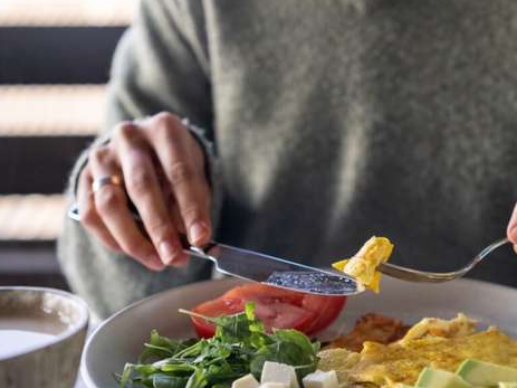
The longest side of the red tomato wedge at <271, 309> is approximately 0.08 meters.
